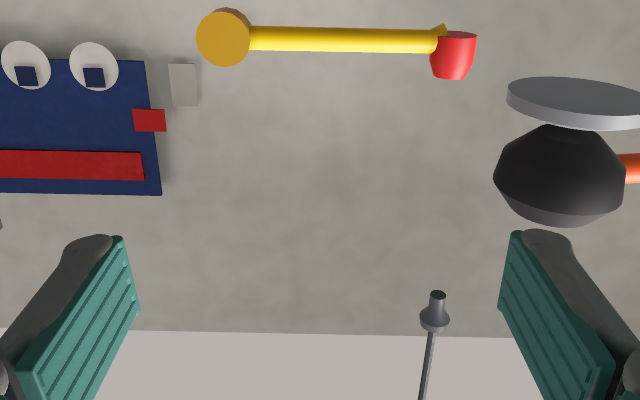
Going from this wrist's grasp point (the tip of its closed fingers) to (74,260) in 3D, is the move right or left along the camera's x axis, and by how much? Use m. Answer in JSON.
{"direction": "left", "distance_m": 0.056}

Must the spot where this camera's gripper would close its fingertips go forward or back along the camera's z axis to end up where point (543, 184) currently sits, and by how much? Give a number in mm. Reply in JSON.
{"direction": "forward", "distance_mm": 326}

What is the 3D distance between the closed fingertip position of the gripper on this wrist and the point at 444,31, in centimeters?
25.7

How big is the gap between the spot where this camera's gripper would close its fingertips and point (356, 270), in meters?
4.29

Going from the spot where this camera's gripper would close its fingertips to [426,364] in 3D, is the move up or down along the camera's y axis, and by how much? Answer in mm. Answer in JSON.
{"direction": "down", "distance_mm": 601}

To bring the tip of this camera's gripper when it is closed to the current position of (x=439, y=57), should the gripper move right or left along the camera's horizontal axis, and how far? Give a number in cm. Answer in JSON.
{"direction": "right", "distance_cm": 8.1}

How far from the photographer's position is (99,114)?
11.720 feet

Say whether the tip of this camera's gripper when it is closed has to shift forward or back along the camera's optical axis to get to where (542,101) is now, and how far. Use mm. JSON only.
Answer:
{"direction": "forward", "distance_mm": 310}

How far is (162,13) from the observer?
11.211 feet

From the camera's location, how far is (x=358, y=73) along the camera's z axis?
3.59m

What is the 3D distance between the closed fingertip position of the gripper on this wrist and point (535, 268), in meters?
0.05

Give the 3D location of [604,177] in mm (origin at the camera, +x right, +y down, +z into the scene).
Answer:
(250, -20, 453)

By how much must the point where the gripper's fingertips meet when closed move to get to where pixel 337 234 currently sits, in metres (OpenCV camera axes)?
(0.144, 0.264, 4.075)

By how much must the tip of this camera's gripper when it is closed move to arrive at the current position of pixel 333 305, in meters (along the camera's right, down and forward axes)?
(0.120, 0.914, 4.419)

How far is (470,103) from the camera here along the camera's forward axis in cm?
368.8

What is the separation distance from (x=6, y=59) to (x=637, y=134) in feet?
14.56

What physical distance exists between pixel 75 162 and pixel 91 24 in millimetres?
970

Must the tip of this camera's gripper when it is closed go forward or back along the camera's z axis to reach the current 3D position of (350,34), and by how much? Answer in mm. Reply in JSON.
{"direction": "forward", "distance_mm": 207}

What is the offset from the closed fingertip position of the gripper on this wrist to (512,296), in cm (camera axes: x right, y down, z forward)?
(4.8, 0.6, -0.9)

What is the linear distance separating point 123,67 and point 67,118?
576 millimetres
